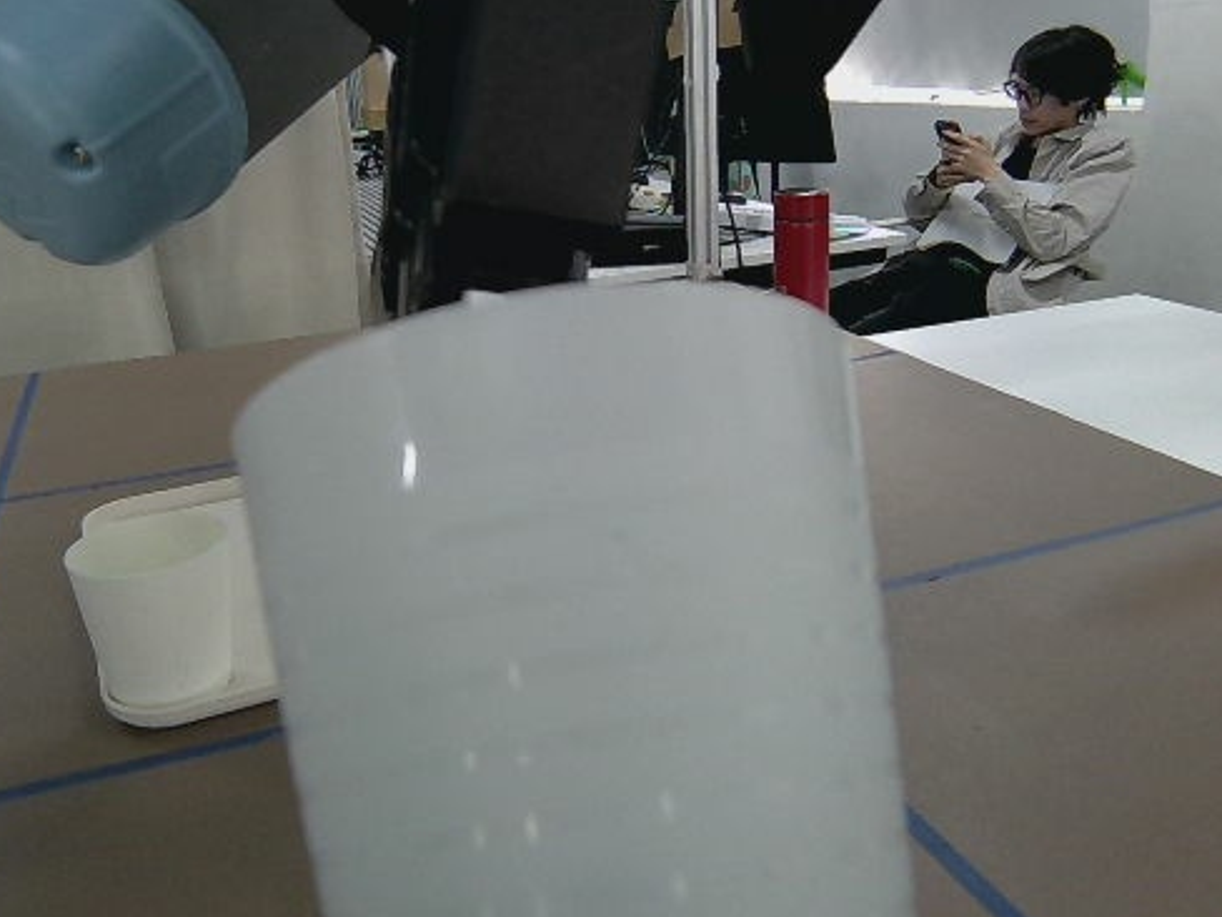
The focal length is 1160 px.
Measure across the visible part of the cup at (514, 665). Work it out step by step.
Actual span ≈ 7.8 cm
Edge pixels: (284, 691), (881, 626)
Span in the image = √((881 - 284)² + (691 - 626)²) = 601 px
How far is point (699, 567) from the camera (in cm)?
13.0
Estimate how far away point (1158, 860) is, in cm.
43.7
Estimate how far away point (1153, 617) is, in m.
0.61
